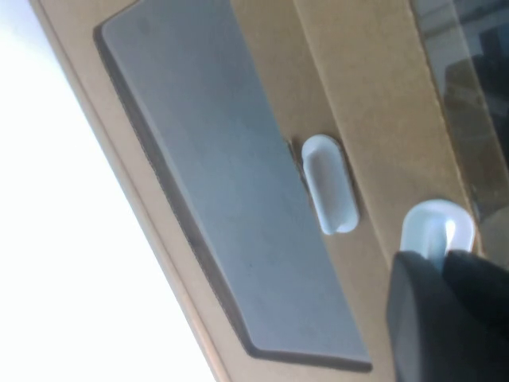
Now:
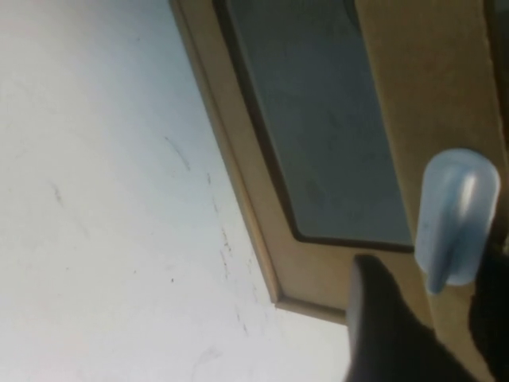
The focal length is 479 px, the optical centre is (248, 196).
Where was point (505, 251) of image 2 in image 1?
moved
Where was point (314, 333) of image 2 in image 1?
out of view
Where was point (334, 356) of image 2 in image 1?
out of view
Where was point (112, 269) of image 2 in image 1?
out of view
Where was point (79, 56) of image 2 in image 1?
out of view
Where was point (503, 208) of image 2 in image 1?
moved
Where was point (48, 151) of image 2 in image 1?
out of view
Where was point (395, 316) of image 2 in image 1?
on the gripper
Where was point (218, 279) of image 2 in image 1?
out of view
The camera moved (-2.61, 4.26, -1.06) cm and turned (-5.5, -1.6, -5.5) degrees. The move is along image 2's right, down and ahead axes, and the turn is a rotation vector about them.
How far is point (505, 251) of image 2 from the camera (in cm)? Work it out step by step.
Same point in image 1: it moved, so can't triangulate
Estimated depth ≈ 11.0 cm
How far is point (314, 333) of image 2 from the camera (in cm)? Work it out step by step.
Same point in image 1: out of view, so can't triangulate
Estimated depth ≈ 35.5 cm
